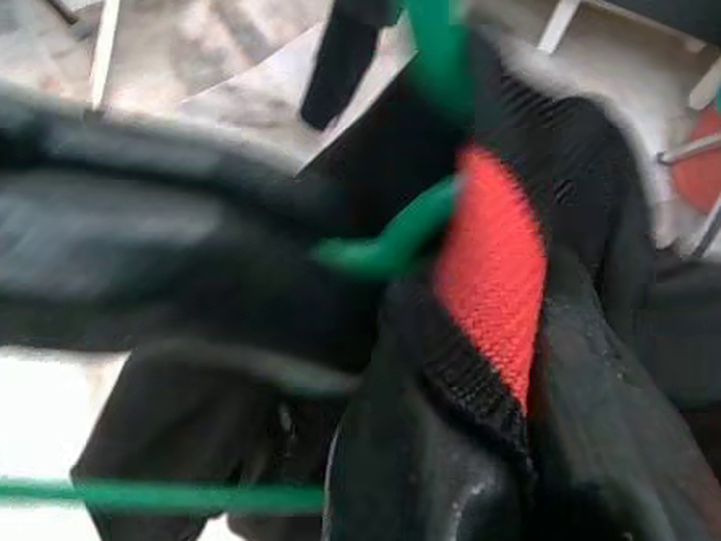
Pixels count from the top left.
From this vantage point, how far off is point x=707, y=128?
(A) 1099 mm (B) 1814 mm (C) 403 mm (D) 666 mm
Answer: A
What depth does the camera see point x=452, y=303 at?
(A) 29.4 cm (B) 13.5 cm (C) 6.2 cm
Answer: C
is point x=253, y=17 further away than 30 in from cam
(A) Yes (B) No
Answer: A
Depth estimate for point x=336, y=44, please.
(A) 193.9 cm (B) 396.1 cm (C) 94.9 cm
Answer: C
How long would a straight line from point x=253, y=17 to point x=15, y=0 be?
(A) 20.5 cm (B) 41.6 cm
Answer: B
